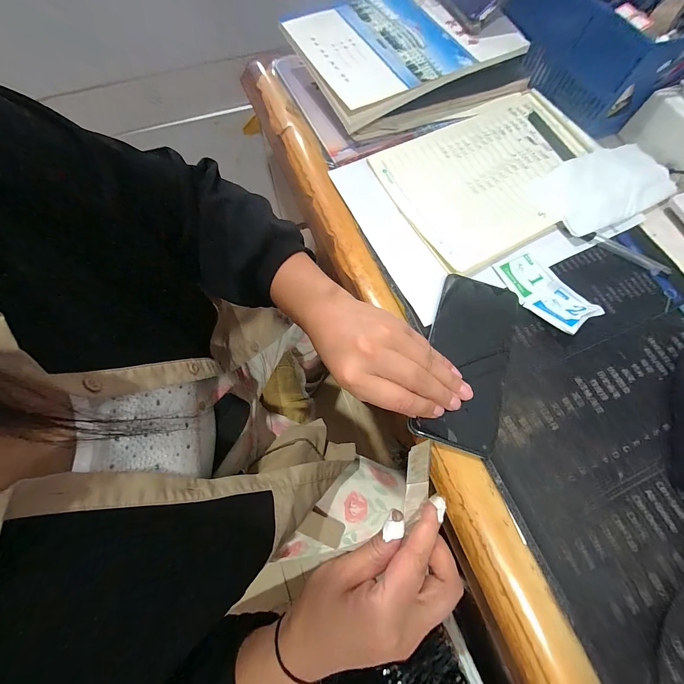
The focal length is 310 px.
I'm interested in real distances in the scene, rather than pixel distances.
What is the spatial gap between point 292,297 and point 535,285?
24.5cm

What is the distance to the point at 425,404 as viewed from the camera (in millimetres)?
239

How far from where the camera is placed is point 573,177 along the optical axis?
1.134 ft

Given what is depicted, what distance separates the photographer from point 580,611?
0.221 m

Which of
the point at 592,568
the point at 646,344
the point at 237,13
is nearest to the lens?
the point at 592,568

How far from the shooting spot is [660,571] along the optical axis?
22.8cm

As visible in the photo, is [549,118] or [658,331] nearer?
[658,331]

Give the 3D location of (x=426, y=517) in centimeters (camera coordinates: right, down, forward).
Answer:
(6.1, 12.6, 22.0)

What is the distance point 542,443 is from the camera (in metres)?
0.260

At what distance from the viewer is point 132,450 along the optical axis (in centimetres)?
23.5

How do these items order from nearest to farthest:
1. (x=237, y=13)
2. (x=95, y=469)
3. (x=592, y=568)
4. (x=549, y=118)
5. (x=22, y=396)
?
(x=22, y=396)
(x=95, y=469)
(x=592, y=568)
(x=549, y=118)
(x=237, y=13)

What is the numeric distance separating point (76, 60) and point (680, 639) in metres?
1.327

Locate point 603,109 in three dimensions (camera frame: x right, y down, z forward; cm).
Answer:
(31.1, -27.6, 36.3)

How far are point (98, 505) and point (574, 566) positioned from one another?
13.47 inches

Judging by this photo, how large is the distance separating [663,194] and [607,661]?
1.491ft

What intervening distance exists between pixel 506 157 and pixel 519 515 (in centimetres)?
39.0

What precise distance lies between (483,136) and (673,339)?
301 mm

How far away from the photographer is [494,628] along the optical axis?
235 millimetres

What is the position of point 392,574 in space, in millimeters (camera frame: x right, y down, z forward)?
(33, 154, 202)

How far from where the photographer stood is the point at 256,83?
0.415m

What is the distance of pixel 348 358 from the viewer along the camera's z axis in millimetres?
222

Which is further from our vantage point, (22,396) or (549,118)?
(549,118)

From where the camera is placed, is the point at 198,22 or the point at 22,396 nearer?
the point at 22,396
